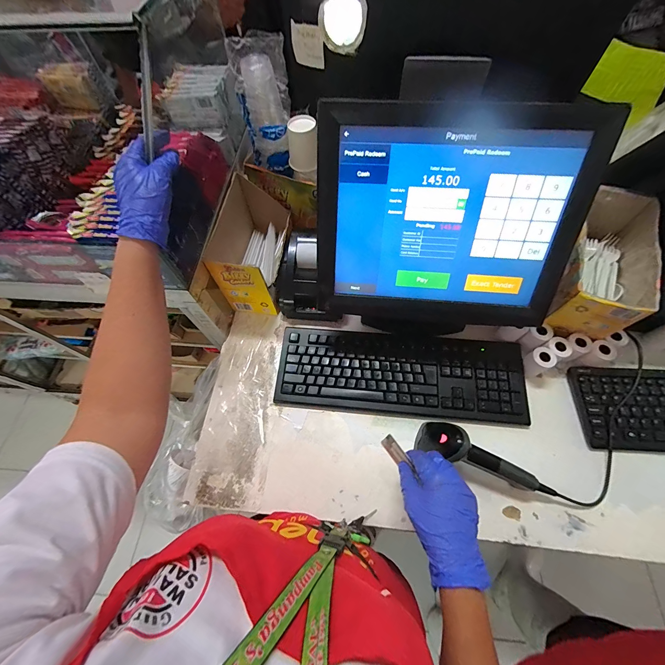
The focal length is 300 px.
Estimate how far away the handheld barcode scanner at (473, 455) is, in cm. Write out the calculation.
Edges: (415, 441), (560, 495)
Actual size: about 24.0 cm
Apparent size = sqrt((560 - 415)^2 + (495 - 441)^2) = 155 px
Distance = focal length * actual size / apparent size = 300 * 24.0 / 155 = 46.5 cm
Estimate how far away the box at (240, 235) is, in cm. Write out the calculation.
Edges: (251, 182), (234, 311)
Actual size: about 26.5 cm
Apparent size = sqrt((251 - 234)^2 + (311 - 182)^2) = 130 px
Distance = focal length * actual size / apparent size = 300 * 26.5 / 130 = 61.2 cm
